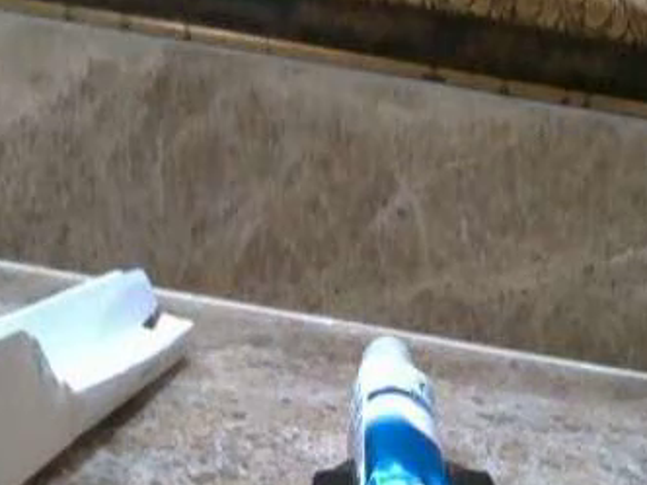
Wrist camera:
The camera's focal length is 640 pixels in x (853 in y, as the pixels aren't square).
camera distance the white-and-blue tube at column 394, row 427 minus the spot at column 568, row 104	-0.183 m
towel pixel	Not in this picture
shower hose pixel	No shower hose in this image
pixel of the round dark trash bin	Not found
